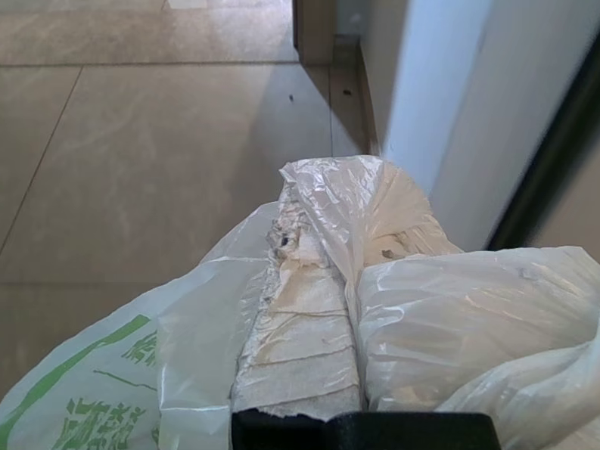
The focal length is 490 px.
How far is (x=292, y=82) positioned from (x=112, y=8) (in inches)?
24.09

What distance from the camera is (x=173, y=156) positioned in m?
1.004

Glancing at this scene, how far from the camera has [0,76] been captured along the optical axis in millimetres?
1167

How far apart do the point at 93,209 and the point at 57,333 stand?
24.8cm

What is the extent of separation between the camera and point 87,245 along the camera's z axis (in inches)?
34.56

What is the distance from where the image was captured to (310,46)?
1.138m

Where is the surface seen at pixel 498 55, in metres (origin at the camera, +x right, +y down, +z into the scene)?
(0.171, -0.146, 0.415)

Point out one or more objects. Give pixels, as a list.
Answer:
- trash bag (476, 327)

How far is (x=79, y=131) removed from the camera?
3.444ft

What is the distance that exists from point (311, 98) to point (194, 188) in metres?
0.353

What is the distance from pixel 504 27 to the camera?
39.3cm

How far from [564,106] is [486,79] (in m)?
0.084

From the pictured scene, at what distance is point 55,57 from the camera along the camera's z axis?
1.209 meters

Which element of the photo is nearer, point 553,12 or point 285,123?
point 553,12

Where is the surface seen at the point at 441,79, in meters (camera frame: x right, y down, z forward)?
(0.152, -0.157, 0.521)

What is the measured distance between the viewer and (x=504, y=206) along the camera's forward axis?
0.587 metres

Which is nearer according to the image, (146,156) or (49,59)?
(146,156)

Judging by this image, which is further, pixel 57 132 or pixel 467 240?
pixel 57 132
